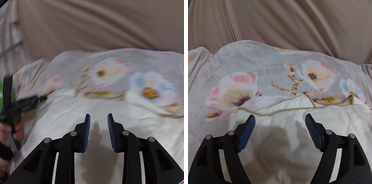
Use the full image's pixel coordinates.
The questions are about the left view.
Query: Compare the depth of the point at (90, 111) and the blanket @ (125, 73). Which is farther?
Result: The blanket @ (125, 73)
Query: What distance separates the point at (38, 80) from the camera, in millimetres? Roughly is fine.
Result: 551 millimeters
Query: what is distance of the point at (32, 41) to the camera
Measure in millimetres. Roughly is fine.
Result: 560 millimeters
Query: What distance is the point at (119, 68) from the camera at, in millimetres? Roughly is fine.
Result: 328 millimeters
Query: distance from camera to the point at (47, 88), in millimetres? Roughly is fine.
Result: 438 millimeters
